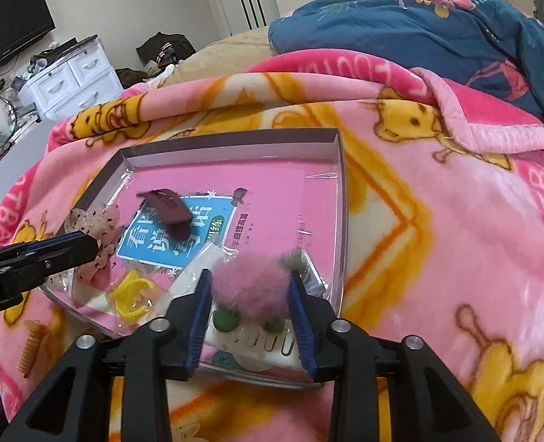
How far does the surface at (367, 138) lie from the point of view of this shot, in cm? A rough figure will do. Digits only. 27
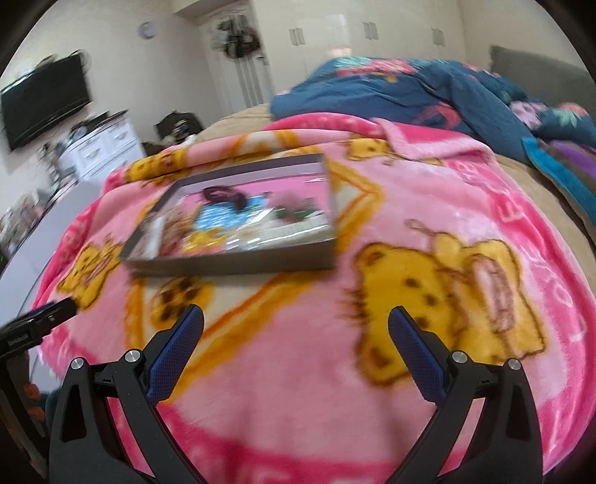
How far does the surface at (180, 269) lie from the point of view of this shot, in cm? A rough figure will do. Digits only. 25
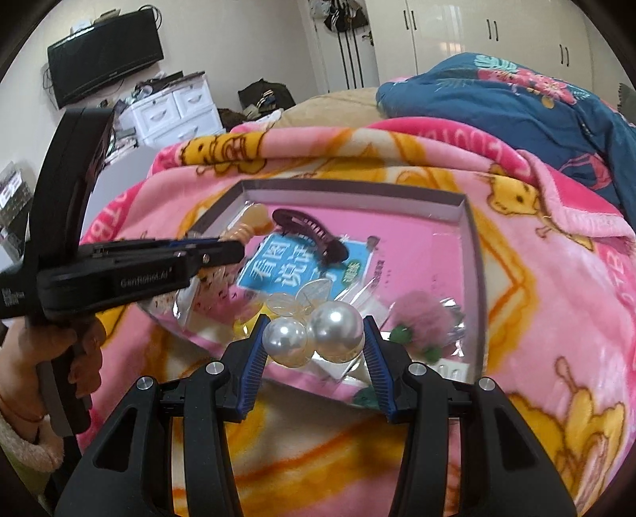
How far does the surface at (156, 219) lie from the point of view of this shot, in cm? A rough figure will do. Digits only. 38
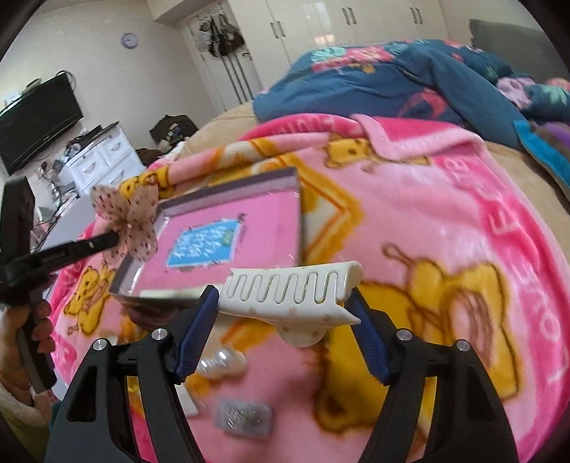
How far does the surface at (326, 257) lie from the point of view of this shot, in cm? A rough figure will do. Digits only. 25
